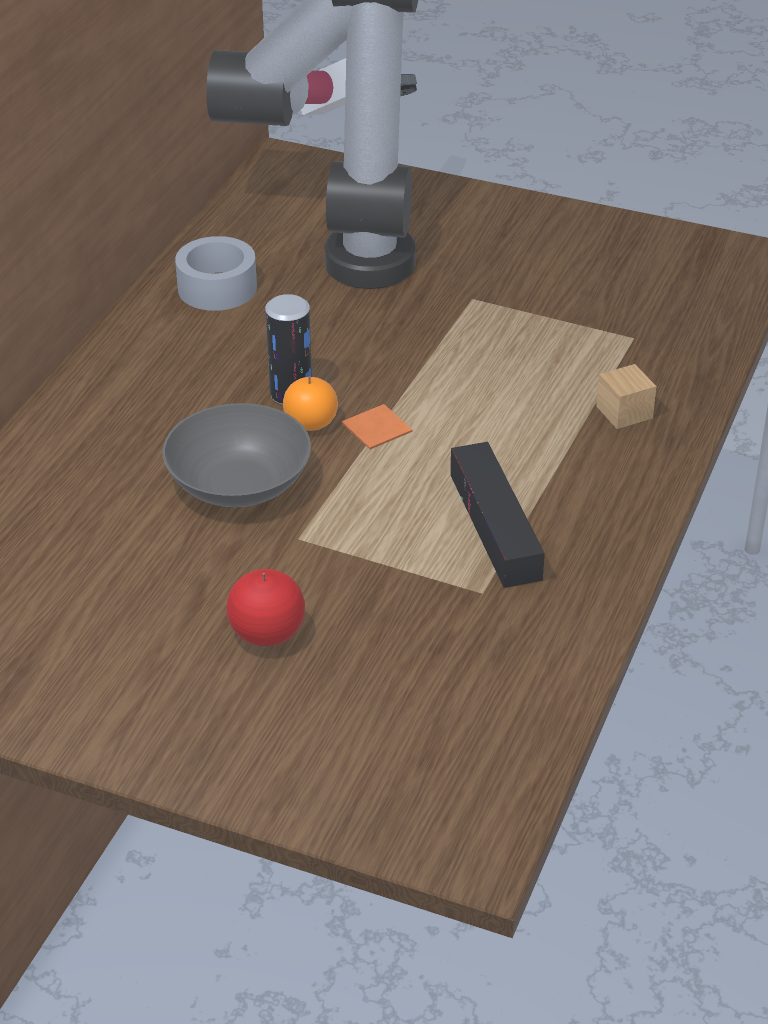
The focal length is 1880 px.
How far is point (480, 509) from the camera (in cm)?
209.8
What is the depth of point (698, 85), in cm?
478.7
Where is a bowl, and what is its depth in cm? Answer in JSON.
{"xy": [237, 453], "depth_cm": 223.2}
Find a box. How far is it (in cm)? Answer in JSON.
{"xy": [497, 515], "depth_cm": 208.8}
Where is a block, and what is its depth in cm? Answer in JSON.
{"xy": [626, 396], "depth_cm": 224.6}
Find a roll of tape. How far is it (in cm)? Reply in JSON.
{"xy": [222, 262], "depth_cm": 252.9}
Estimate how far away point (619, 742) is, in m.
3.074
